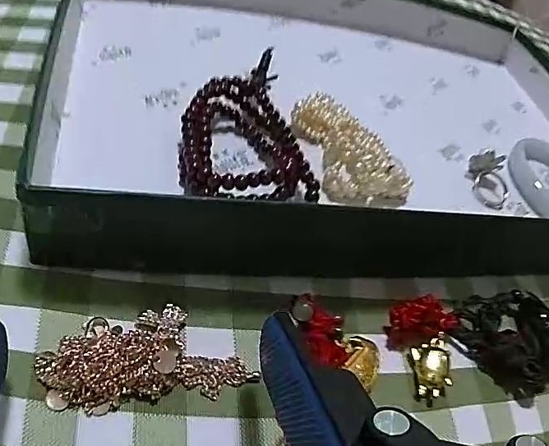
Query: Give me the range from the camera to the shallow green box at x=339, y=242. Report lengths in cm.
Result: Roughly 15.8 cm from the viewpoint.
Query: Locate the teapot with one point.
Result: There isn't a teapot in this view.
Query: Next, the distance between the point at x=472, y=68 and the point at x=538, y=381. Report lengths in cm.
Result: roughly 25.2 cm
